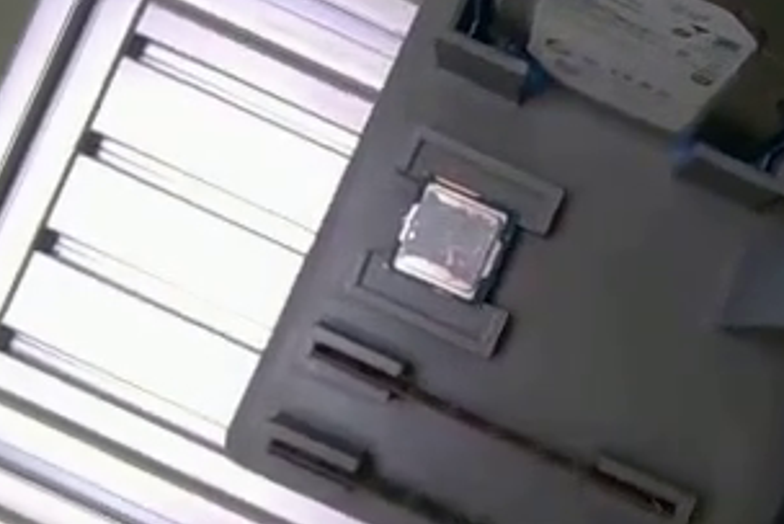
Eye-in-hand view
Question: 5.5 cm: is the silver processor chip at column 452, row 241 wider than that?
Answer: no

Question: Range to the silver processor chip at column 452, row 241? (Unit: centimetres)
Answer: 35.3

